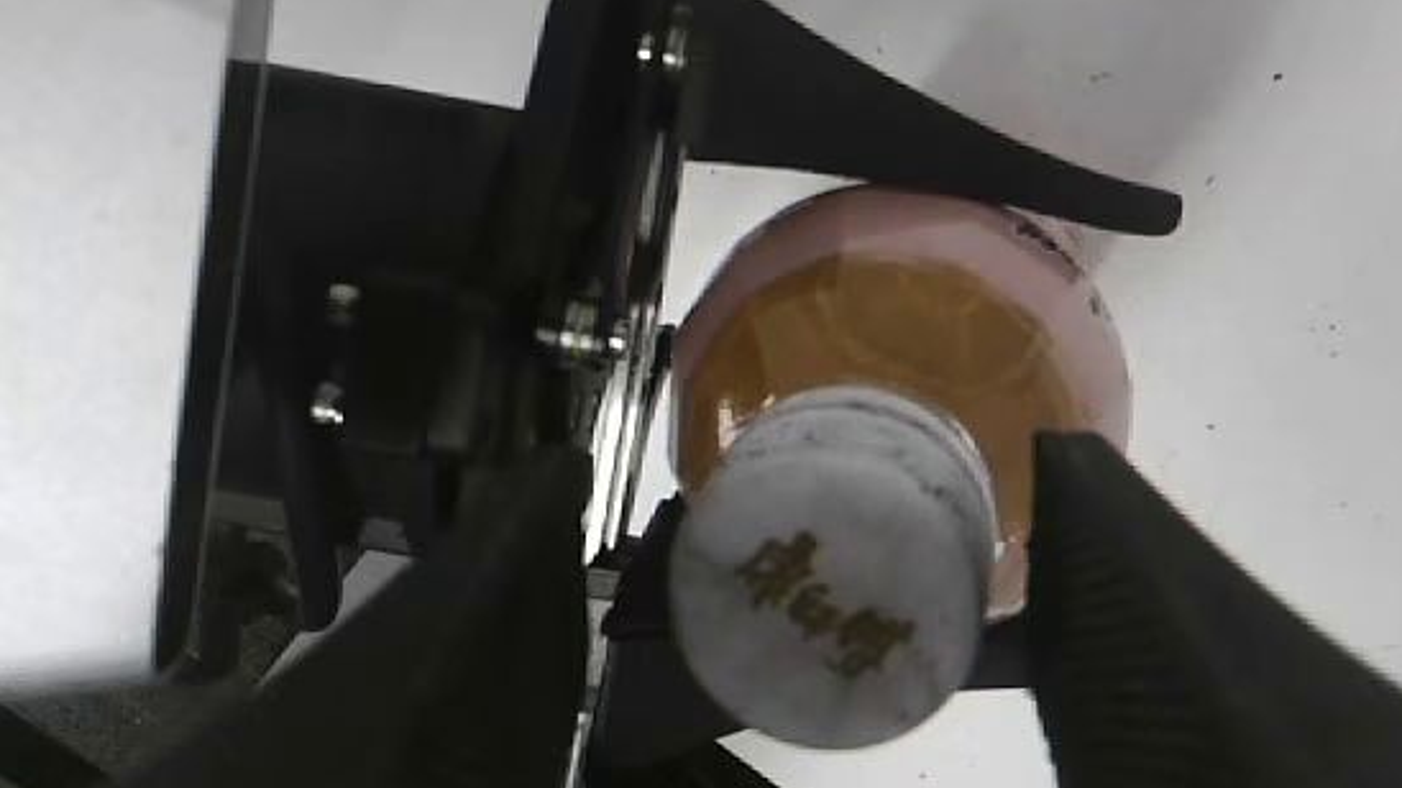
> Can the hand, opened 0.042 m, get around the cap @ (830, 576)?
yes
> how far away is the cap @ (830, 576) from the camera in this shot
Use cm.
10.6 cm
